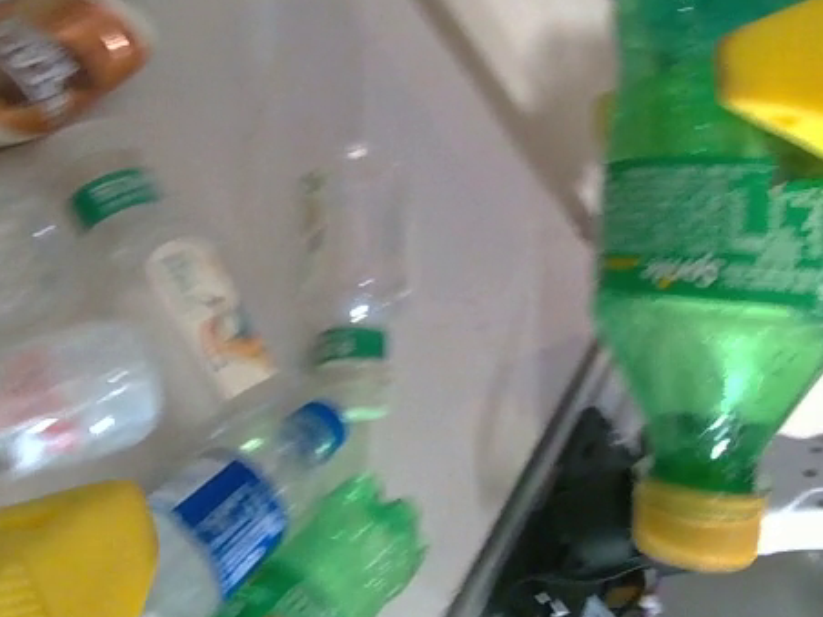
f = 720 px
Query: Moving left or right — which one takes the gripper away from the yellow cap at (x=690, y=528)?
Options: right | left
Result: left
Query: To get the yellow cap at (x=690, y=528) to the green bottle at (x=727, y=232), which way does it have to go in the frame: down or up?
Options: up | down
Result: up
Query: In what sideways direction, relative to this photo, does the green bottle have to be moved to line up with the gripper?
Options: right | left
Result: left
